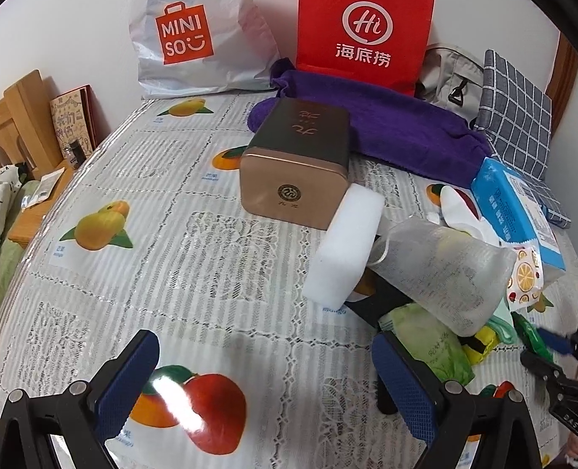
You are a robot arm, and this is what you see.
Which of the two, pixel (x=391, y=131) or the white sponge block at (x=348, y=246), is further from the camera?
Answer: pixel (x=391, y=131)
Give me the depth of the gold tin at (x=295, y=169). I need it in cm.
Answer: 17.9
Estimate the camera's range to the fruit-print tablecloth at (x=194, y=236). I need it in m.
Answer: 0.203
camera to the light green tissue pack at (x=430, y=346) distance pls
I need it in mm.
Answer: 132
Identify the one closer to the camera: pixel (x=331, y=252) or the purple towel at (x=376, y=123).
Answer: pixel (x=331, y=252)
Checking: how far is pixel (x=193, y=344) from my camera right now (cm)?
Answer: 14.9
